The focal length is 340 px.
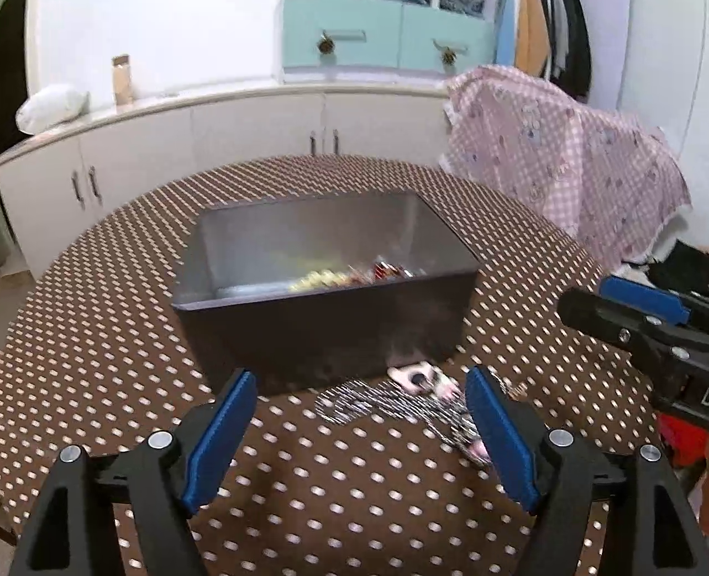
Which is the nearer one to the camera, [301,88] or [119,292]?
[119,292]

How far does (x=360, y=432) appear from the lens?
15.7cm

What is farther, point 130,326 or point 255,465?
point 130,326

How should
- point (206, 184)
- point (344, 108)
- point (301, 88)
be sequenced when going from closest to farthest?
point (206, 184), point (301, 88), point (344, 108)

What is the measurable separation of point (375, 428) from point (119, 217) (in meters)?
0.358

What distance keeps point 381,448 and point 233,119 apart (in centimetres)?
92.0

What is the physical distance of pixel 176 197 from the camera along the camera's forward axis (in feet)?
1.185

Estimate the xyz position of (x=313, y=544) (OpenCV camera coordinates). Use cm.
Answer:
(-1.7, 10.6, 11.1)

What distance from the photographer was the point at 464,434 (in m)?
0.153

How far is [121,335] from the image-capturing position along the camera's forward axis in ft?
0.629

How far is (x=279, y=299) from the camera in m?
0.132

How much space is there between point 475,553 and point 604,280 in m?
0.164

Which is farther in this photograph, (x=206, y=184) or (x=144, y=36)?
(x=144, y=36)

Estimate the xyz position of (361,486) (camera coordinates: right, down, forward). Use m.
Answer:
(0.003, 0.088, 0.134)

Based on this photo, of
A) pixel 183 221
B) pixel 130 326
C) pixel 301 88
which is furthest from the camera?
pixel 301 88

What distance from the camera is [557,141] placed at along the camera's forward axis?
661 mm

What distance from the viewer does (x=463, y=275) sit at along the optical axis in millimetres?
152

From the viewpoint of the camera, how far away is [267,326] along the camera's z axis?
0.455 feet

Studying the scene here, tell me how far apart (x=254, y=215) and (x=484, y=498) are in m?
0.202

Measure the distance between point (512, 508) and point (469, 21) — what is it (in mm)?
1275

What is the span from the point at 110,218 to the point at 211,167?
0.627m

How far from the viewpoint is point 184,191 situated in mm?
374

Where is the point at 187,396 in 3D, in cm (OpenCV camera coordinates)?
(-9.2, 6.0, 16.5)
